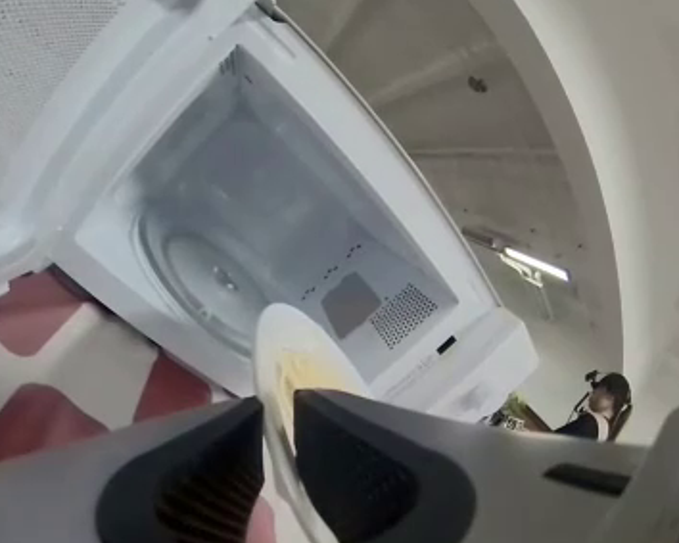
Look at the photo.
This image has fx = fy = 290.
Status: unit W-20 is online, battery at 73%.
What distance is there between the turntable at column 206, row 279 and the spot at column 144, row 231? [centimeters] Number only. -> 8.1
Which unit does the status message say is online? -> W-20
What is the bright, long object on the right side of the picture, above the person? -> a ceiling light
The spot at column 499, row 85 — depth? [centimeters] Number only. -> 232.1
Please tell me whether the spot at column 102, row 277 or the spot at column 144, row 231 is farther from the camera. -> spot at column 144, row 231
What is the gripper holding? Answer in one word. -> plate
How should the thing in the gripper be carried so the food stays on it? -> Keep it level and move slowly
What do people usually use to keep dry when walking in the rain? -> an umbrella or raincoat
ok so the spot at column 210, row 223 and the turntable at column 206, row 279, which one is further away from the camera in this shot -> spot at column 210, row 223
